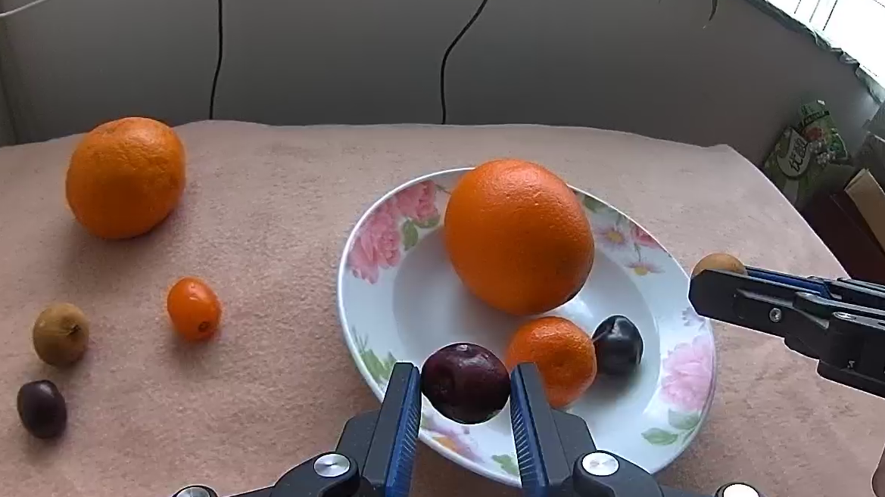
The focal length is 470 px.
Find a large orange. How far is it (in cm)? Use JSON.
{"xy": [518, 234], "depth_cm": 18.6}
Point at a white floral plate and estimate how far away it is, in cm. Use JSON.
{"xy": [400, 295], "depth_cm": 20.1}
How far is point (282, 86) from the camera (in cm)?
40.5
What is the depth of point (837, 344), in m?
0.097
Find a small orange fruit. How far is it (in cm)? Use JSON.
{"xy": [556, 346], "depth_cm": 17.4}
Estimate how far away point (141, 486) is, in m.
0.125
